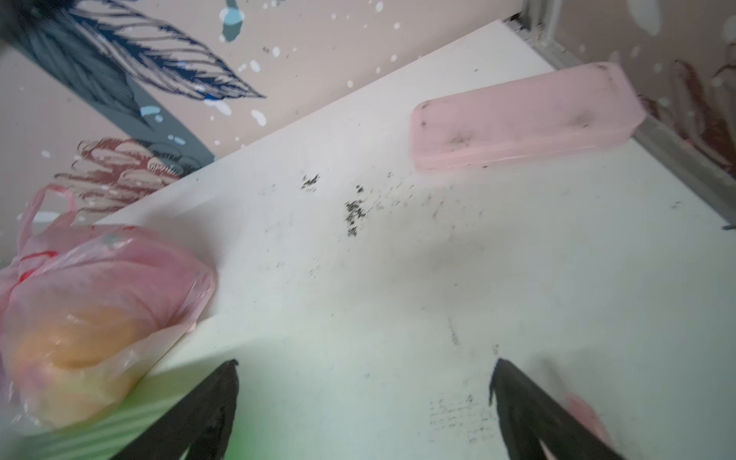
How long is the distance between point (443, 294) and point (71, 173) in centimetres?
64.1

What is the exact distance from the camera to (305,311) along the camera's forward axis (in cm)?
27.4

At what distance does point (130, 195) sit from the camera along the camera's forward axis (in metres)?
0.503

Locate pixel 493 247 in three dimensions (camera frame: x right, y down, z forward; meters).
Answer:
(0.118, 0.018, 0.242)

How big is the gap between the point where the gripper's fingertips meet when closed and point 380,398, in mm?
148

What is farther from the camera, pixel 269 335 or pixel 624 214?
pixel 269 335

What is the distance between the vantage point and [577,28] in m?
0.345

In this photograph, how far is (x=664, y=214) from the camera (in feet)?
0.687

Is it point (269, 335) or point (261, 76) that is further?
point (261, 76)

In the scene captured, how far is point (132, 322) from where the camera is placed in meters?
0.250

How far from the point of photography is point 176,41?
13.59 inches

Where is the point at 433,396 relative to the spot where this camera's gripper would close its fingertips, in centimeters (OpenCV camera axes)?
(5.4, 7.7, 11.1)

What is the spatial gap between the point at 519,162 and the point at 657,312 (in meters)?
0.156

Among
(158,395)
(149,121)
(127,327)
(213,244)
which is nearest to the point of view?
(127,327)

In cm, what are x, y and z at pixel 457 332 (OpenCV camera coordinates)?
(7.7, 8.5, 22.0)

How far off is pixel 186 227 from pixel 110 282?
177 mm

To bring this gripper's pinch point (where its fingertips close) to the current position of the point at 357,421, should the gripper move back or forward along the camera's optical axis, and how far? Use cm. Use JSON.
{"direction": "forward", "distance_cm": 12.0}

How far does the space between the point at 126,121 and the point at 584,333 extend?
24.65 inches

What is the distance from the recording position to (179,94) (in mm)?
393

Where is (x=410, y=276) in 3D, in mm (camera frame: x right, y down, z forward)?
(43, 46, 255)

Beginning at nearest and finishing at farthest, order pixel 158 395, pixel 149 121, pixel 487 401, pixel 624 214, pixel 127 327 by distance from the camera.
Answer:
pixel 487 401 → pixel 624 214 → pixel 127 327 → pixel 158 395 → pixel 149 121

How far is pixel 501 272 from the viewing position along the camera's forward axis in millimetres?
230

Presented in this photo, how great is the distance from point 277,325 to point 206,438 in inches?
8.16

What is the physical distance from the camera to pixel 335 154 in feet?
1.213

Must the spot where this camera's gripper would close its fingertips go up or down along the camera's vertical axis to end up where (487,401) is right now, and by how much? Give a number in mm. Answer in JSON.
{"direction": "down", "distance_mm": 73}

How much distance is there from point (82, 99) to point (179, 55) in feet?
0.526

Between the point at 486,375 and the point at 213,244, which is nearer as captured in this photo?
the point at 486,375
